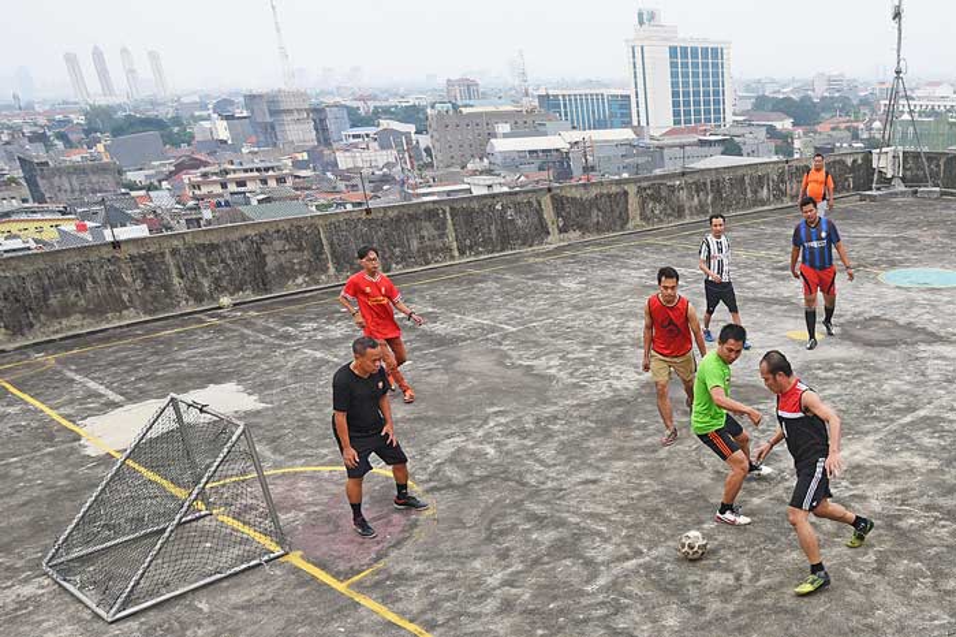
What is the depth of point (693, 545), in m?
5.426
